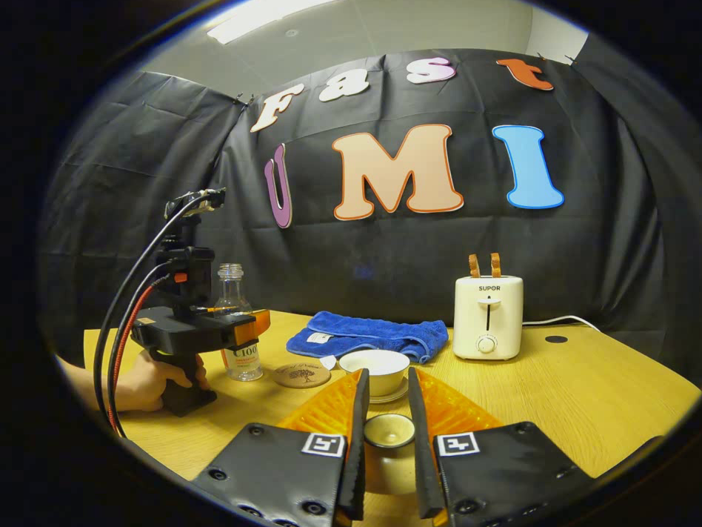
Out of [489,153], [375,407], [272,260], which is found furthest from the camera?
[272,260]

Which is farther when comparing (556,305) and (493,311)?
(556,305)

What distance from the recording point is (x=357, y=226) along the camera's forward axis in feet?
2.295

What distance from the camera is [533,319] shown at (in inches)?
18.90

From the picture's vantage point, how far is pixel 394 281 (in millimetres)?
661

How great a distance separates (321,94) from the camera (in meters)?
0.801

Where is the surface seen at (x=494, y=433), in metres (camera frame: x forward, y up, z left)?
(0.049, -0.067, -0.045)

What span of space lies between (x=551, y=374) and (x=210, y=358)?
2.086ft

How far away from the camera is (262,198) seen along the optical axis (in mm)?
917

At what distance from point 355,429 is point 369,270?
0.626 metres

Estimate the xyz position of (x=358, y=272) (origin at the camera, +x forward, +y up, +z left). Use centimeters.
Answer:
(71.3, -3.0, -2.3)

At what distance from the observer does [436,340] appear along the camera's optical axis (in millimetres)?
426

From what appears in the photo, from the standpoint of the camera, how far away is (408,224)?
0.626m

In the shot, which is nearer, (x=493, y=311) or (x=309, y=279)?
(x=493, y=311)

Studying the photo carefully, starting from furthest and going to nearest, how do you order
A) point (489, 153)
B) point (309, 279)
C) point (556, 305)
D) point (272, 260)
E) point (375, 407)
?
point (272, 260)
point (309, 279)
point (489, 153)
point (556, 305)
point (375, 407)

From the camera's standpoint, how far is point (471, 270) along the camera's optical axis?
44.0 cm

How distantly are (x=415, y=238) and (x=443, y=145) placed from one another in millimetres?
325

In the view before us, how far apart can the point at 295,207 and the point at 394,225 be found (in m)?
0.377

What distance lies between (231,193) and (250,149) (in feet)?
0.866

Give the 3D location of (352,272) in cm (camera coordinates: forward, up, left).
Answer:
(72.3, -3.1, -0.5)

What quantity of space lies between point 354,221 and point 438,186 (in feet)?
0.892

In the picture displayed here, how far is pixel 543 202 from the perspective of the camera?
0.446 m

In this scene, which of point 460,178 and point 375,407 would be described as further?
point 460,178
